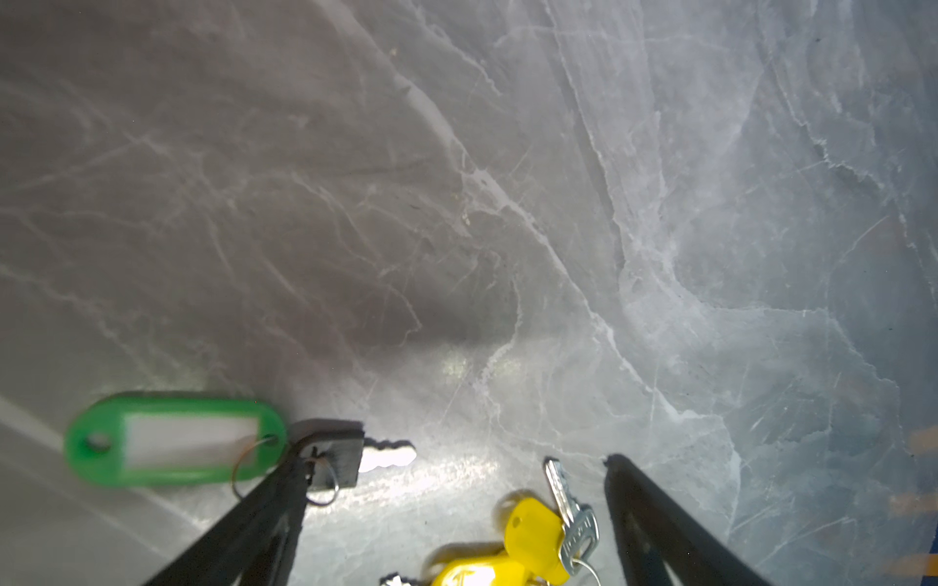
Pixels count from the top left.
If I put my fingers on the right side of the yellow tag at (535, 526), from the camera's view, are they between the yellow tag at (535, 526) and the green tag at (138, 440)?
no
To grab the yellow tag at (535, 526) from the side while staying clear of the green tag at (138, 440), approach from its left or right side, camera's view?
right
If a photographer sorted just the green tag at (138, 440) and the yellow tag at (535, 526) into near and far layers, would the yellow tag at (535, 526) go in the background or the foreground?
the background
